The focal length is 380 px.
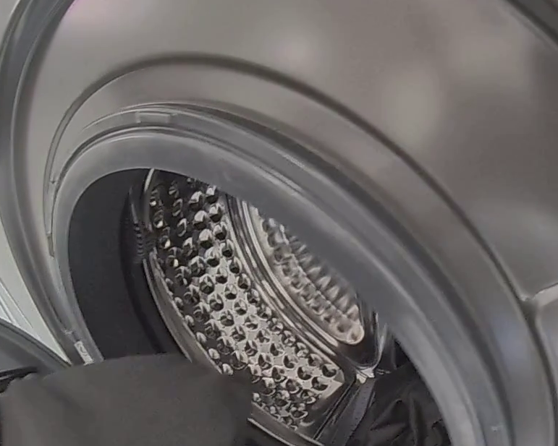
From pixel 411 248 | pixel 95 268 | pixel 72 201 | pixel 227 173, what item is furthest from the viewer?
pixel 95 268

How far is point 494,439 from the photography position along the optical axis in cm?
10.0

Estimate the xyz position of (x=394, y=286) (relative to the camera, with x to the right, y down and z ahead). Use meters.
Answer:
(0.033, 0.018, 0.105)

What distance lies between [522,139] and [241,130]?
0.079 metres

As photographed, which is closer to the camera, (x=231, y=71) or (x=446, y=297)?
(x=446, y=297)

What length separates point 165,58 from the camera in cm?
13.3

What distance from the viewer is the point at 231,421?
18.4cm

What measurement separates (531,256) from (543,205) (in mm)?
14

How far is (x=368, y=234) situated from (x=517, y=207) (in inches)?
1.61

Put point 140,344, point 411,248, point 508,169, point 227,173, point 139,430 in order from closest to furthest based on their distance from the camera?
1. point 508,169
2. point 411,248
3. point 227,173
4. point 139,430
5. point 140,344

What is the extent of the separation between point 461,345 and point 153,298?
309mm

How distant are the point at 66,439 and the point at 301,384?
0.387 metres

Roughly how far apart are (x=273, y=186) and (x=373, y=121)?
36 millimetres

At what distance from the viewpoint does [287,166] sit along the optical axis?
4.54 inches

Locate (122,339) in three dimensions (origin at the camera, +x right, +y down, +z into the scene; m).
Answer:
(-0.138, 0.092, 0.313)

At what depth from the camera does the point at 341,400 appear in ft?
1.599

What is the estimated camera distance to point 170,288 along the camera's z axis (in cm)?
36.8

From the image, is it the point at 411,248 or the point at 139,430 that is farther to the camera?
the point at 139,430

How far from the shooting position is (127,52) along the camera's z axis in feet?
0.468

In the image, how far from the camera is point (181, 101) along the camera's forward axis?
13.5 cm

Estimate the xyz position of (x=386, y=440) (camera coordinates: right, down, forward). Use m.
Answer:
(0.098, 0.203, 0.304)

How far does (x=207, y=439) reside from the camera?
0.567 feet

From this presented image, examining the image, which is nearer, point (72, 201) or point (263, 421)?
point (72, 201)
